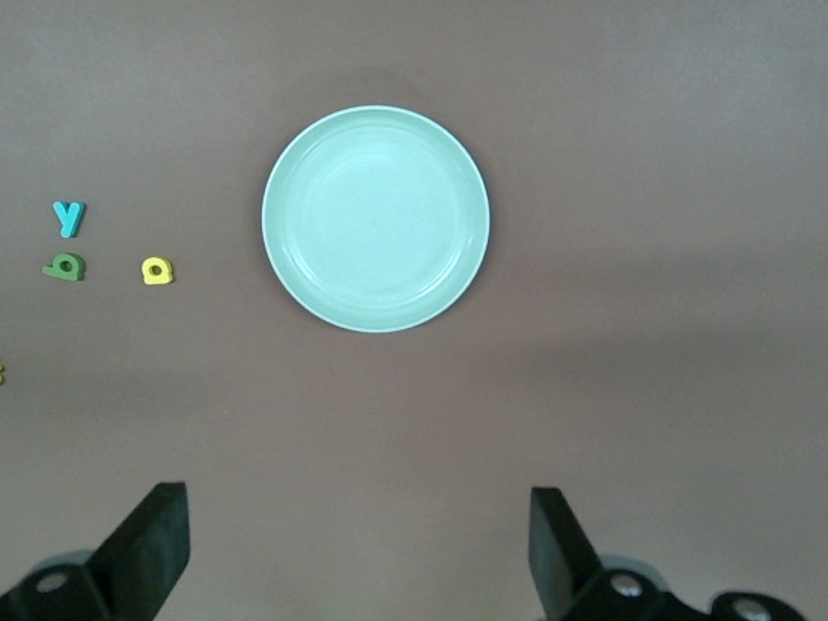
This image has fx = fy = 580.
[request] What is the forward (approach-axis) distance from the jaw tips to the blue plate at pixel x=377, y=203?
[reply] 37.4 centimeters
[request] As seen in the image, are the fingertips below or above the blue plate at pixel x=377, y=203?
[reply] below
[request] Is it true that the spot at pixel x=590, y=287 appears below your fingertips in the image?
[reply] nope
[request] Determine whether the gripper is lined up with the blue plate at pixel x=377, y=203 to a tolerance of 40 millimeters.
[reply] nope
